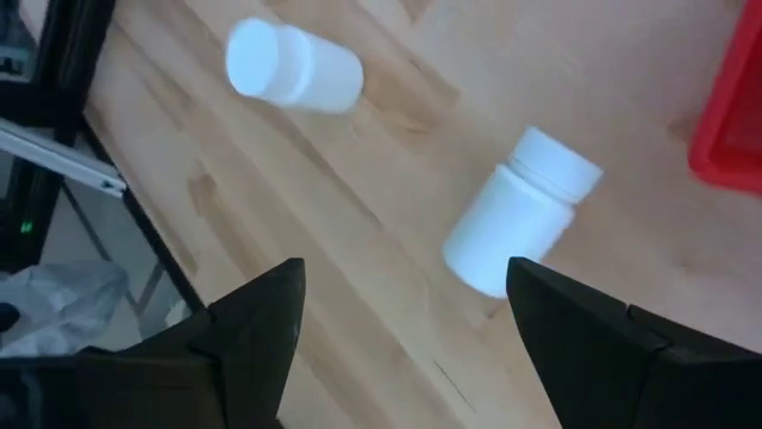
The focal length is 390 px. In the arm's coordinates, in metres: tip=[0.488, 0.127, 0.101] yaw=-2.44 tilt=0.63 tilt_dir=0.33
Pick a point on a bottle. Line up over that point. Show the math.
Bottle: pixel (517, 218)
Where the gripper would land: (494, 237)
Error right in the image ≈ 0.009 m
Error up in the image ≈ 0.009 m
Image right, in the arm's axes = (cos(yaw), sin(yaw)) = (cos(-2.44), sin(-2.44)) = (-0.764, -0.645)
Image up, in the arm's axes = (-sin(yaw), cos(yaw)) = (0.645, -0.764)
Move = error right × image right + error up × image up = 0.009 × (-0.764, -0.645) + 0.009 × (0.645, -0.764) = (-0.001, -0.013) m
Goal = tip + move = (0.488, 0.127) + (-0.001, -0.013) = (0.487, 0.114) m
Distance to move = √((-0.001)² + (-0.013)²) = 0.013 m
Lined up before the move (within 0.02 m)? 0.013 < 0.02, so yes
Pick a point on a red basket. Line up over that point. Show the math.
Red basket: pixel (718, 153)
Where the gripper would land: (494, 237)
Error right in the image ≈ 0.069 m
Error up in the image ≈ 0.035 m
Image right, in the arm's axes = (cos(yaw), sin(yaw)) = (cos(-2.44), sin(-2.44)) = (-0.764, -0.645)
Image up, in the arm's axes = (-sin(yaw), cos(yaw)) = (0.645, -0.764)
Move = error right × image right + error up × image up = 0.069 × (-0.764, -0.645) + 0.035 × (0.645, -0.764) = (-0.030, -0.071) m
Goal = tip + move = (0.488, 0.127) + (-0.030, -0.071) = (0.458, 0.056) m
Distance to move = √((-0.030)² + (-0.071)²) = 0.077 m
Lined up before the move (within 0.02 m)? 0.077 ≥ 0.02, so no
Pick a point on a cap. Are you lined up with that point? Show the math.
Cap: pixel (545, 162)
Where the gripper would land: (494, 237)
Error right in the image ≈ 0.018 m
Error up in the image ≈ 0.032 m
Image right, in the arm's axes = (cos(yaw), sin(yaw)) = (cos(-2.44), sin(-2.44)) = (-0.764, -0.645)
Image up, in the arm's axes = (-sin(yaw), cos(yaw)) = (0.645, -0.764)
Move = error right × image right + error up × image up = 0.018 × (-0.764, -0.645) + 0.032 × (0.645, -0.764) = (0.007, -0.036) m
Goal = tip + move = (0.488, 0.127) + (0.007, -0.036) = (0.495, 0.091) m
Distance to move = √(0.007² + (-0.036)²) = 0.037 m
Lined up (within 0.02 m)? 0.037 ≥ 0.02, so no
